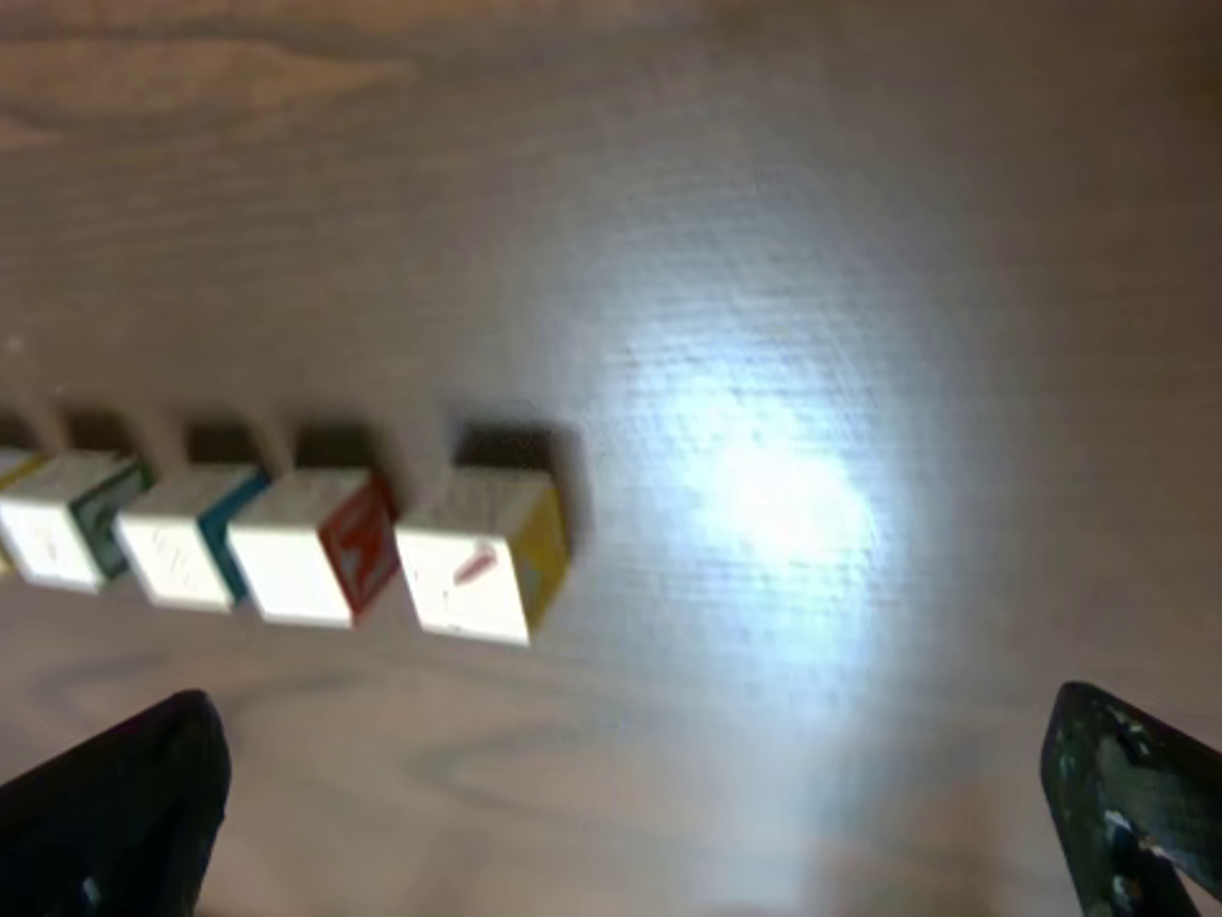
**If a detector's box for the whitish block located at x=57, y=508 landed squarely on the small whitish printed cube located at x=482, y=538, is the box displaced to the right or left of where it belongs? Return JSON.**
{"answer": "right"}

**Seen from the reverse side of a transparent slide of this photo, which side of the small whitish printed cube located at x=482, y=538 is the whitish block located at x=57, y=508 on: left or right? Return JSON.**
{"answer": "right"}

